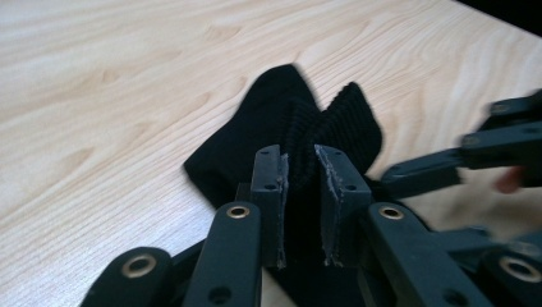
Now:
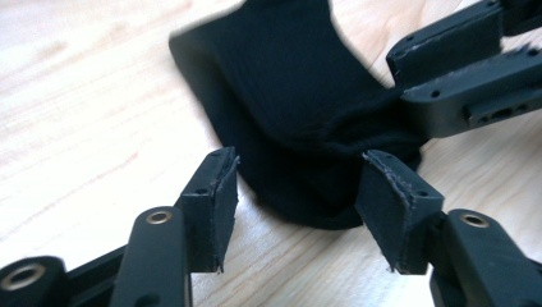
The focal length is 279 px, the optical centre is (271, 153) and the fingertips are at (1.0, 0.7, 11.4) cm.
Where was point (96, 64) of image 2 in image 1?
[124, 175]
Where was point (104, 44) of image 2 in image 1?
[129, 151]
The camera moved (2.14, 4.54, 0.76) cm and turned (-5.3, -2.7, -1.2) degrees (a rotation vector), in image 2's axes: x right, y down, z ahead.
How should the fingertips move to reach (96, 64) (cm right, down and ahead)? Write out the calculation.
Same point in image 1: (124, 175)
Lens distortion: small
Corrected for the turn = (124, 175) rotated by (5.3, 2.7, 1.2) degrees = (141, 146)
Parallax in y = 146 − 64 = 82 px
Pixels from centre = 146 − 153 = -7 px
Depth = (focal length × move down − pixels from centre × move ahead) ÷ parallax = (279 × 4.54 − (-7) × 0.76) ÷ 82 = (1266.66 − (-5.32)) ÷ 82 = 1271.98 ÷ 82 = 15.5 cm
Right of the camera ≈ -9.8 cm
Down from the camera ≈ -5.1 cm
Offset = (right, down, depth) − fingertips = (-9.8, -5.1, 15.5) − (1.0, 0.7, 11.4) = (-10.8, -5.8, 4.1) cm
Between the fingers? no
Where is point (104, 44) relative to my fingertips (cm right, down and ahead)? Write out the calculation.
Same point in image 1: (129, 151)
Lens distortion: small
Corrected for the turn = (129, 151) rotated by (5.3, 2.7, 1.2) degrees = (145, 123)
Parallax in y = 123 − 44 = 79 px
Pixels from centre = 123 − 153 = -30 px
Depth = (focal length × move down − pixels from centre × move ahead) ÷ parallax = (279 × 4.54 − (-30) × 0.76) ÷ 79 = (1266.66 − (-22.8)) ÷ 79 = 1289.46 ÷ 79 = 16.3 cm
Right of the camera ≈ -9.9 cm
Down from the camera ≈ -6.5 cm
Offset = (right, down, depth) − fingertips = (-9.9, -6.5, 16.3) − (1.0, 0.7, 11.4) = (-10.9, -7.2, 4.9) cm
Between the fingers? no
